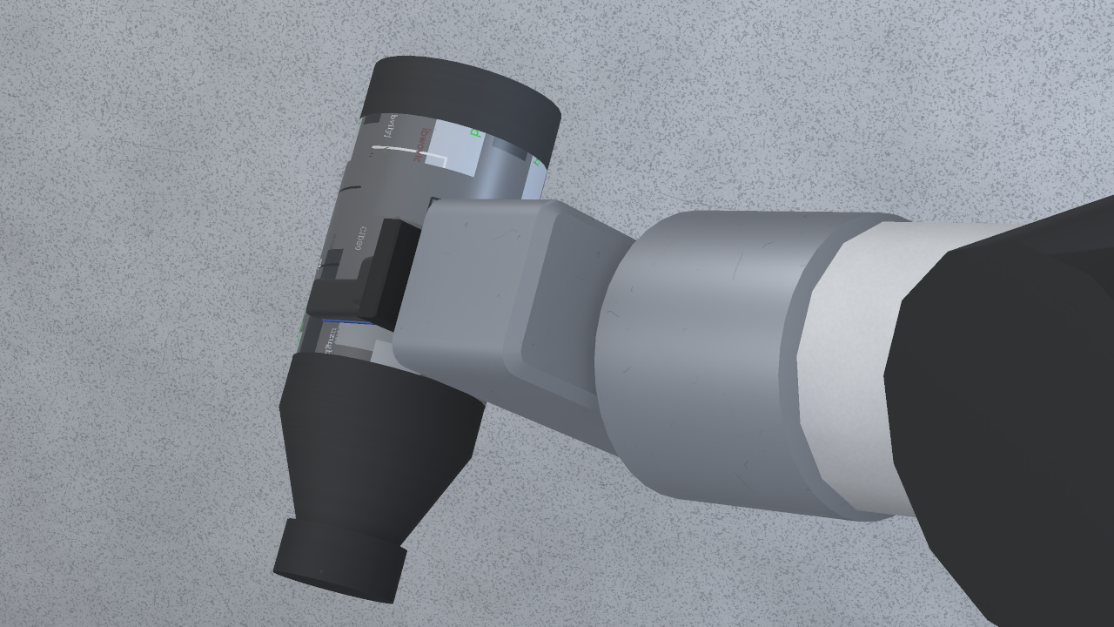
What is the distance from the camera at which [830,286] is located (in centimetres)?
47.2

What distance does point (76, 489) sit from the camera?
128.1 cm

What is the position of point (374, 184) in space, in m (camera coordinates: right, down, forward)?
(-0.044, -0.031, 0.585)

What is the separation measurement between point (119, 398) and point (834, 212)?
0.80 m

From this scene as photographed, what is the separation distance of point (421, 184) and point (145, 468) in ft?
2.34

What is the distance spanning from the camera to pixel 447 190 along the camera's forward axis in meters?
0.58

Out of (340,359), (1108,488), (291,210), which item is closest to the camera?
(1108,488)

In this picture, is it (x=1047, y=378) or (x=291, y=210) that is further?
(x=291, y=210)

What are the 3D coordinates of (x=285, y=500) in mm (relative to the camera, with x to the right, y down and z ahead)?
(-139, 95, 1242)

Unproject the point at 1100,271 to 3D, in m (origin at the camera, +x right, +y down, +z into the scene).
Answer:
(0.089, -0.007, 0.400)

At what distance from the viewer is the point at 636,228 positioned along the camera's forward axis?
111.5 centimetres

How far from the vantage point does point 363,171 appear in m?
0.59

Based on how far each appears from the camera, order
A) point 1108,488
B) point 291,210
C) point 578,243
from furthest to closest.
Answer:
point 291,210 → point 578,243 → point 1108,488

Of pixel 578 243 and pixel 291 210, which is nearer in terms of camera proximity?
pixel 578 243

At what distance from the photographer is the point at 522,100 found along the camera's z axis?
23.28 inches

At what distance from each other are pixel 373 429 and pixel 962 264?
7.44 inches

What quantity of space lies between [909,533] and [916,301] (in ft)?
2.34

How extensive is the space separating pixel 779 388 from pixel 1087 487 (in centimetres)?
7.8

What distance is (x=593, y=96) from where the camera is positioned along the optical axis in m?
1.09

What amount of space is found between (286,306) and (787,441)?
2.425 ft

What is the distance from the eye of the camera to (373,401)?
1.873 feet

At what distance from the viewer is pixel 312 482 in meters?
0.58
